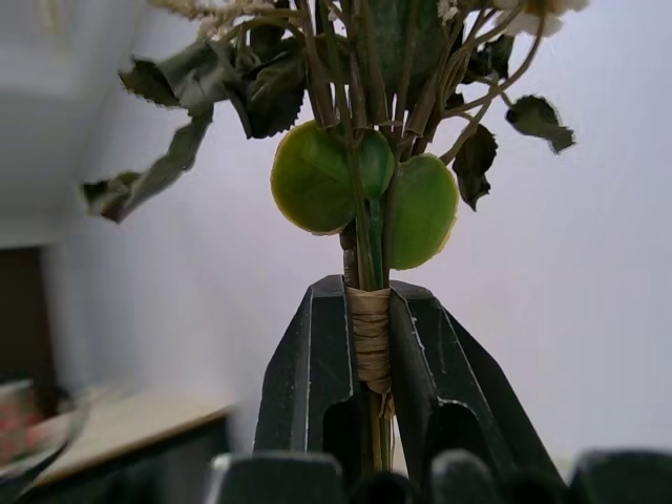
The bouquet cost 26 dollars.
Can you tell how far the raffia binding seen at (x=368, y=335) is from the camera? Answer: Seen from the camera, the raffia binding seen at (x=368, y=335) lies at a depth of 3.4 in.
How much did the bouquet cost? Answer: 26 dollars
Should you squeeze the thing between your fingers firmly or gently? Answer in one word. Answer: Gently
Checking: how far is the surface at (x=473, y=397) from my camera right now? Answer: The surface at (x=473, y=397) appears at a camera distance of 2.5 in.
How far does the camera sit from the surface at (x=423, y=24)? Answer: The depth of the surface at (x=423, y=24) is 3.5 in.
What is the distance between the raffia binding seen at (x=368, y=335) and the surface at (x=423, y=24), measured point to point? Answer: Measured point to point, the raffia binding seen at (x=368, y=335) and the surface at (x=423, y=24) are 2.7 in apart.
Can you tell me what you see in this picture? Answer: My black gripper is holding a bouquet by its bound stems, with green leaves and pale flowers above, in front of a pale wall with a blurry counter on the left.
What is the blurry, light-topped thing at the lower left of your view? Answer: A counter or tabletop
